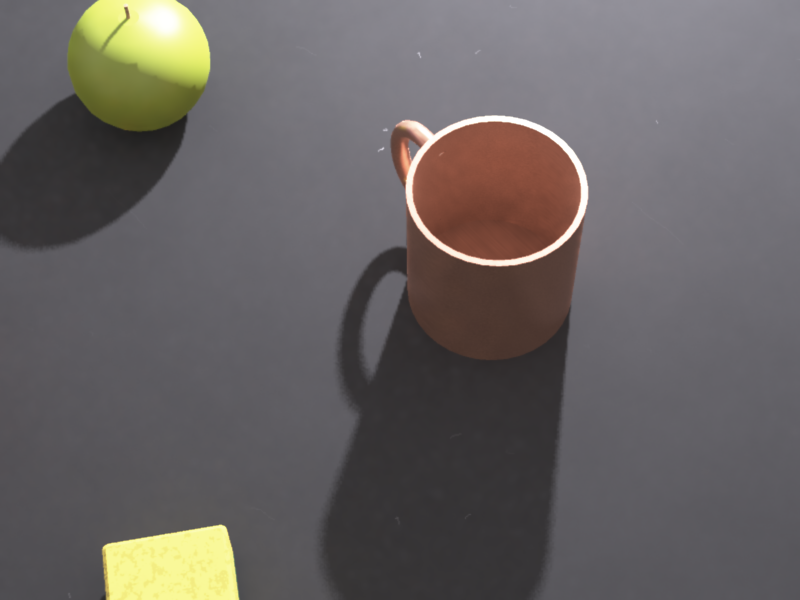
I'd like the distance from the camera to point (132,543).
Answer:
The depth is 75.1 centimeters.
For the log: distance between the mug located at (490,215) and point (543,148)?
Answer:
It comes to 7.9 centimeters.
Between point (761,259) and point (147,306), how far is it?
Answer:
Around 34.1 centimeters.
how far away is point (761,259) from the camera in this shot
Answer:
It's roughly 87.0 centimeters from the lens.
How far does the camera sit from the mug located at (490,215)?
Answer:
The depth is 87.7 centimeters.
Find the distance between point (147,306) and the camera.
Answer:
Around 85.9 centimeters.
